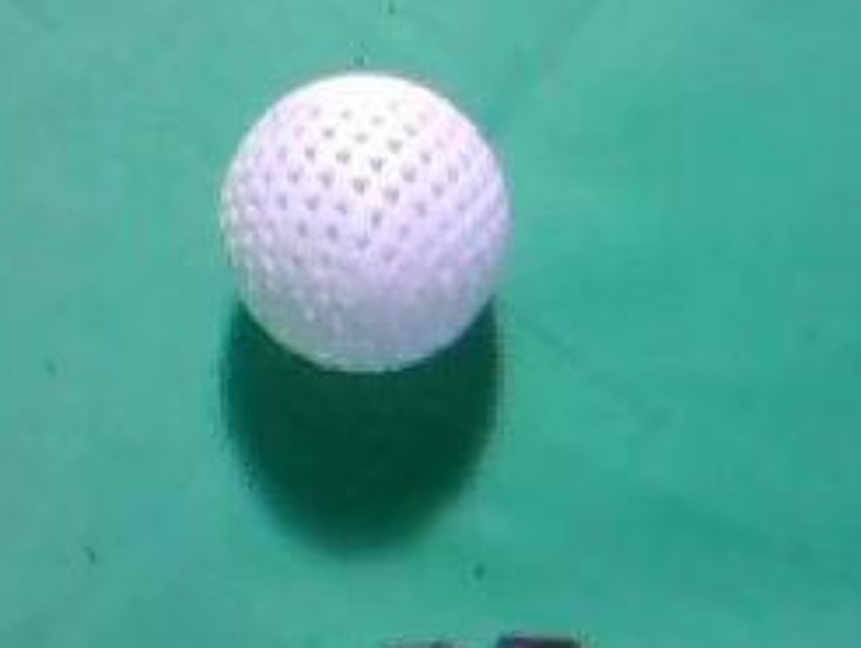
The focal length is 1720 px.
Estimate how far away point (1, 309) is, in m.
0.257
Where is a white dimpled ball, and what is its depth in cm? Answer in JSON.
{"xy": [362, 211], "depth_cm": 22.1}
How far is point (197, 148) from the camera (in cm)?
26.5
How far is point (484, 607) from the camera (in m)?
0.248
